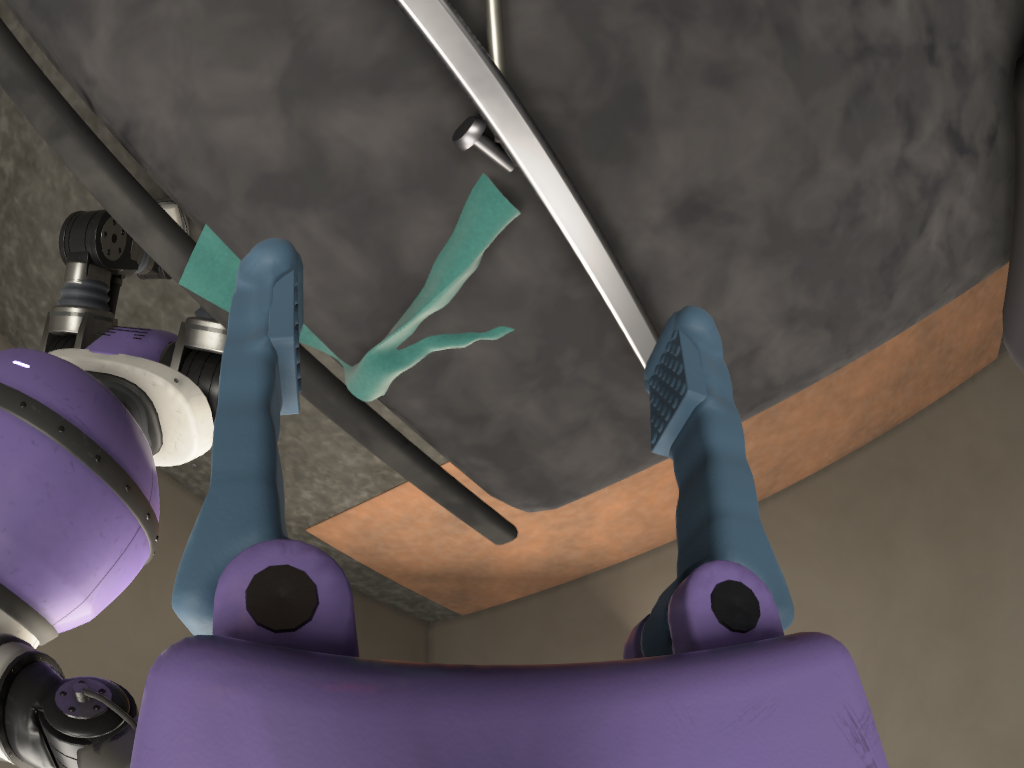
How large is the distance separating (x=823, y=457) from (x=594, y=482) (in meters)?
1.986

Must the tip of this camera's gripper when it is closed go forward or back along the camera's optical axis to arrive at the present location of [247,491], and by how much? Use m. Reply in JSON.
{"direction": "back", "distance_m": 0.071}

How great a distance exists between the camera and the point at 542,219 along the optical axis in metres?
0.258

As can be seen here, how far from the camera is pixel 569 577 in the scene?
7.604ft

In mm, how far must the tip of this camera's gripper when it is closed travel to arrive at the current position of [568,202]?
132

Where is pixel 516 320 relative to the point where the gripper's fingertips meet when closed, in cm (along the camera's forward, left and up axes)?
(16.6, -0.9, 1.9)

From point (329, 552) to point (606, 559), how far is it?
129.7 cm

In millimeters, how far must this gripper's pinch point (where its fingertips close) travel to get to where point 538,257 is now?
150

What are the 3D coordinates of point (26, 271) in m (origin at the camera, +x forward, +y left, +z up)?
(0.990, 1.548, 0.359)

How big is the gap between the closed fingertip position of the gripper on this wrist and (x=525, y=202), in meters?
0.140

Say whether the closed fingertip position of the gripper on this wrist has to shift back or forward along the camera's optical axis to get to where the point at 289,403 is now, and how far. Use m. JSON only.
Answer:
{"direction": "back", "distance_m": 0.034}

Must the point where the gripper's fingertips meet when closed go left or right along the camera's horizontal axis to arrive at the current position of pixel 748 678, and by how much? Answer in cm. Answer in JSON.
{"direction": "right", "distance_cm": 3.3}

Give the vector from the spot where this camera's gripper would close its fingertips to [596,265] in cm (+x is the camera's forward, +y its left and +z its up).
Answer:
(13.0, -5.3, 4.5)

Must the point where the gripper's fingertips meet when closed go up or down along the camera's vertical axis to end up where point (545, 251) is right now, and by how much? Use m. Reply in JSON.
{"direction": "up", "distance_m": 0.055}

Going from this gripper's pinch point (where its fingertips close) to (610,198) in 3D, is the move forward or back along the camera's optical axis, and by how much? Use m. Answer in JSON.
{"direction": "forward", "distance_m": 0.117}

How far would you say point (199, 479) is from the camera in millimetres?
1661

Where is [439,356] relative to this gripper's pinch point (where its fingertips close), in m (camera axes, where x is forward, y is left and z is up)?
(0.179, 0.040, -0.003)

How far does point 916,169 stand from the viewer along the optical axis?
0.770ft

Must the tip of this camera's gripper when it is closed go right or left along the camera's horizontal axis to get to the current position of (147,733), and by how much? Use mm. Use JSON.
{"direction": "left", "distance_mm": 25}

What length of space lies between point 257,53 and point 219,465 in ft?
0.734
